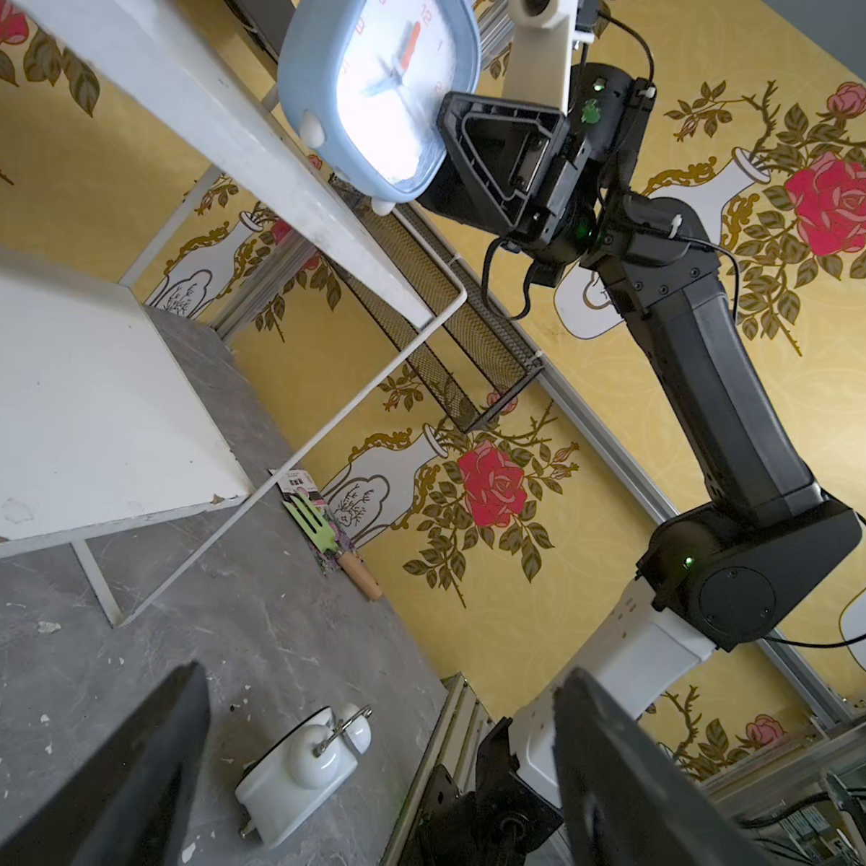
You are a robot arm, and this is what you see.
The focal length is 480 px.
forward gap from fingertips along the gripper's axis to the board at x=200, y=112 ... 5.9 cm
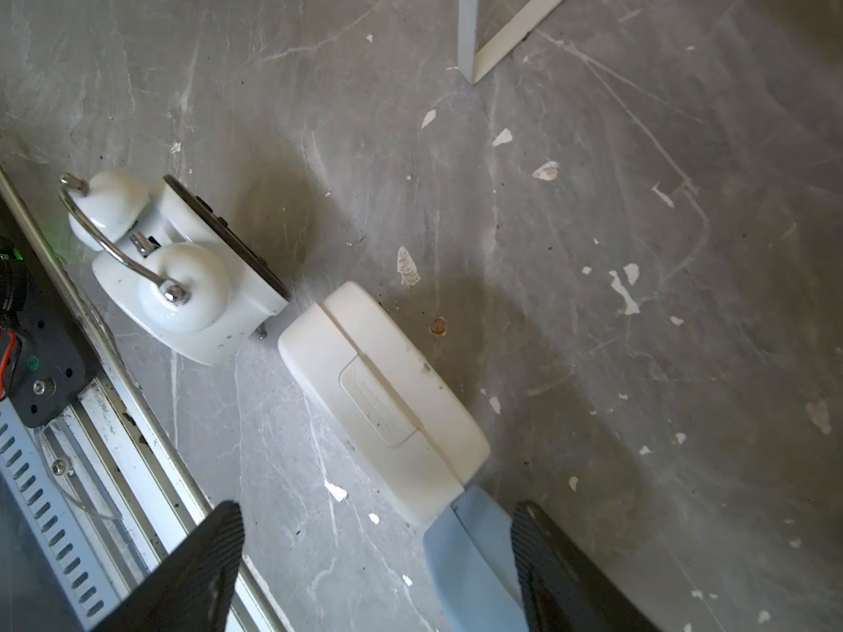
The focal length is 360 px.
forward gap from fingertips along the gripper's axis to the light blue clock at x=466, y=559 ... 2.2 cm
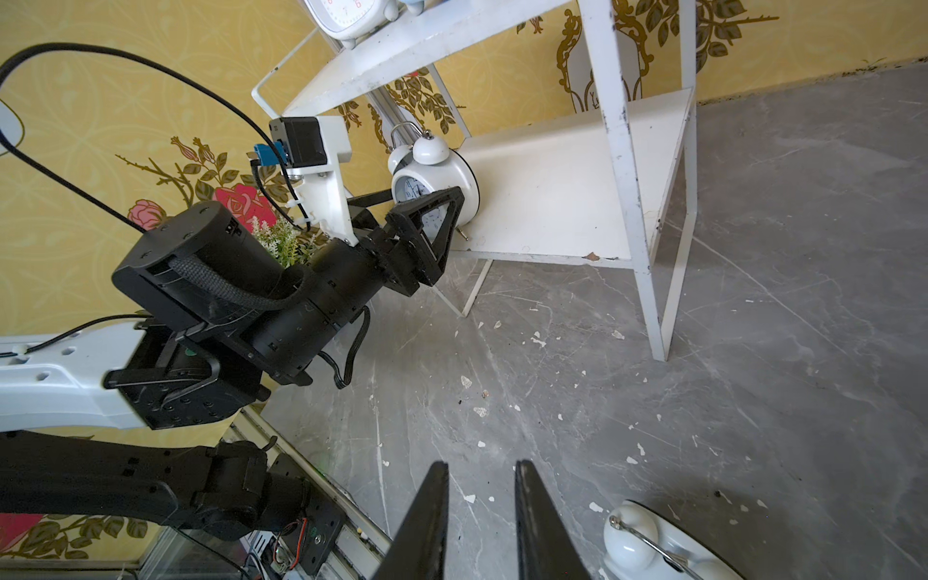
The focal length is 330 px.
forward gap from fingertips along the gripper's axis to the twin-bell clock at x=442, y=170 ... 26.0 cm
